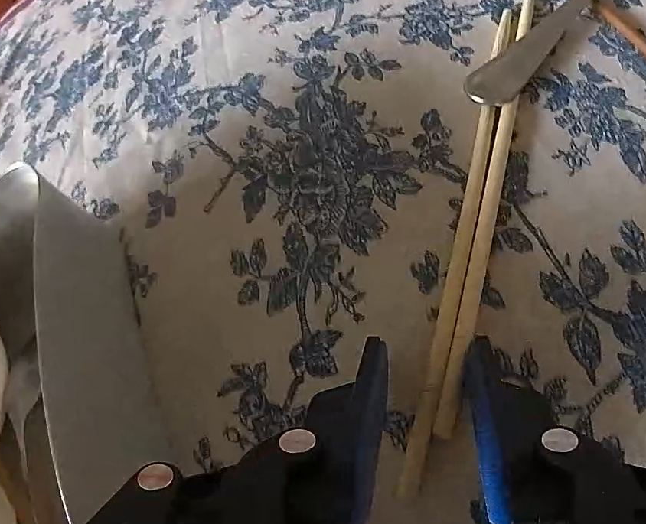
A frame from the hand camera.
* **distance camera to the spot at [168, 73]:** 9.1 inches
* **proximity winner the spot at [468, 499] vs the spot at [557, 143]:** the spot at [468, 499]
* **camera distance the spot at [239, 281] minus the spot at [623, 412]:** 2.2 inches
* **camera depth of the spot at [295, 189]:** 6.7 inches
* **the spot at [331, 514]–the spot at [168, 73] distance:** 9.1 inches
* **range the spot at [239, 281] to the spot at [557, 143]:** 4.7 inches
* **depth reading for the spot at [331, 514]:** 2.7 inches
